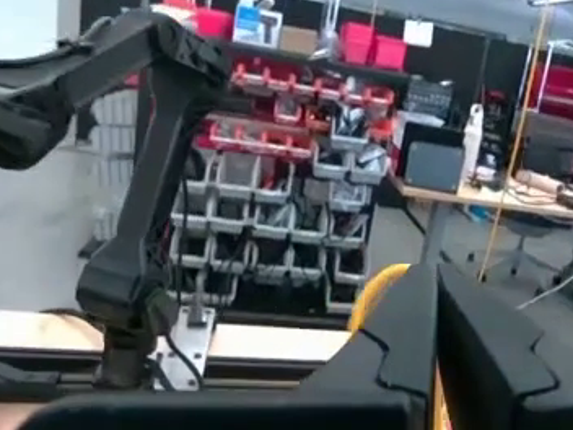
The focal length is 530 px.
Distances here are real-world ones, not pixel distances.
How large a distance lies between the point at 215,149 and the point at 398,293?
2119mm

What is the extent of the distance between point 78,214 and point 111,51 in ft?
10.17

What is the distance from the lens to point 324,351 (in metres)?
0.73

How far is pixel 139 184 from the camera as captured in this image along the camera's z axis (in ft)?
1.96

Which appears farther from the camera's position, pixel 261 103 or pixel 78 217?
pixel 78 217

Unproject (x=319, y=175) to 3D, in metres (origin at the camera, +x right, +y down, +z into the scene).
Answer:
(0.143, -0.163, 2.169)

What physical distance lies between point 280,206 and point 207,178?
0.31 meters

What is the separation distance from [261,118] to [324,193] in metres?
0.40

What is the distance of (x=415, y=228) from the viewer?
12.965 feet

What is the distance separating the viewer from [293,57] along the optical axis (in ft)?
6.78

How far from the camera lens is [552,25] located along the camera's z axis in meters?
4.46

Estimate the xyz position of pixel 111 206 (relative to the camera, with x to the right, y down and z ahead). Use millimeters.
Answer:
(-828, -47, 2739)

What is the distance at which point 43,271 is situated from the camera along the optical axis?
2.63 meters

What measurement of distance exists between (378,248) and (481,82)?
219.1 centimetres

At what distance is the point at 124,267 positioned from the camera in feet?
1.91

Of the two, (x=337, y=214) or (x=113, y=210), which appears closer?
(x=337, y=214)

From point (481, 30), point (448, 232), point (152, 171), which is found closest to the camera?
point (152, 171)

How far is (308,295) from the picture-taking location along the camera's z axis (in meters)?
2.34

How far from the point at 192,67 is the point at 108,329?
0.30 m

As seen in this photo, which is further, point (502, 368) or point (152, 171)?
point (152, 171)

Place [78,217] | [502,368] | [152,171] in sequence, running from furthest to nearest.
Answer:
[78,217] > [152,171] > [502,368]

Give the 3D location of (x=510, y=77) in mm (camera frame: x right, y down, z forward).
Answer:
(2064, -1275, 4578)

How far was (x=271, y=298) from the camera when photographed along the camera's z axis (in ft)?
7.69
